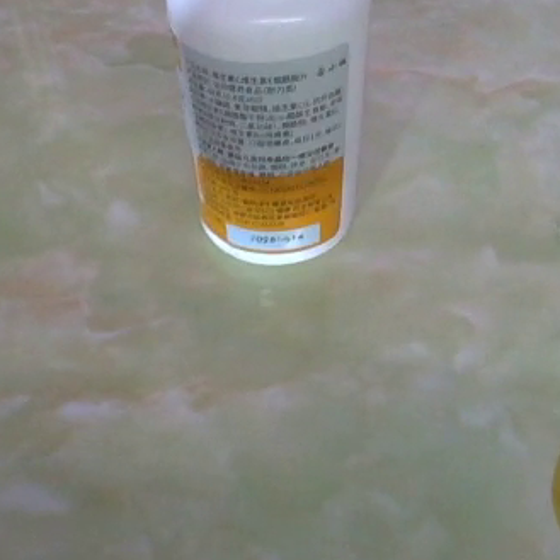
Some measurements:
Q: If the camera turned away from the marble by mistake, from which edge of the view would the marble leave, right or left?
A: Left
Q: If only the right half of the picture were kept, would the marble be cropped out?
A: Yes
